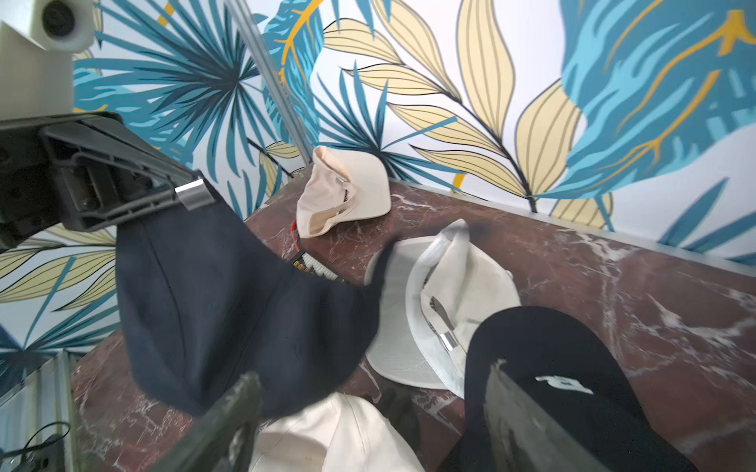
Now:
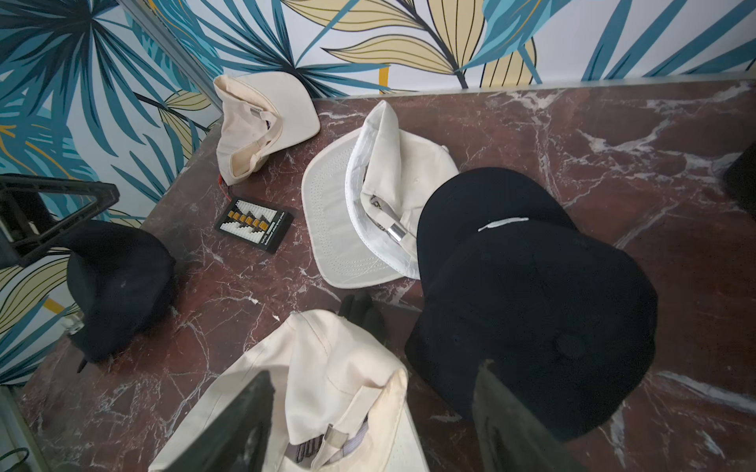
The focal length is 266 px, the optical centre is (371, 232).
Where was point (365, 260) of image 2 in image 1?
[412, 357]
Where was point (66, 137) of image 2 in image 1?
[189, 161]
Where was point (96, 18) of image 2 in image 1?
[241, 81]
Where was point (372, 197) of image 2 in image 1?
[432, 299]
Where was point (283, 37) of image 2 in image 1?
[379, 127]
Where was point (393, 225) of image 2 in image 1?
[447, 333]
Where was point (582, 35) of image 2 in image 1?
[663, 206]
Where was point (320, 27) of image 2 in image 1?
[413, 130]
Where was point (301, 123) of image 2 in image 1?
[376, 202]
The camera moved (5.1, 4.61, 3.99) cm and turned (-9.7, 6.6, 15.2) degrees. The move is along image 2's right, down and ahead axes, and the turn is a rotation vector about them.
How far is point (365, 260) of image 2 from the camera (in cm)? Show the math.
In image 1: (412, 357)
Lens distortion: small, but non-square pixels can throw off triangulation
Depth ≈ 34.2 cm
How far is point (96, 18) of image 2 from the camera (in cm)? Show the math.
In image 1: (241, 81)
Lens distortion: small, but non-square pixels can throw off triangulation
Depth ≈ 53.7 cm
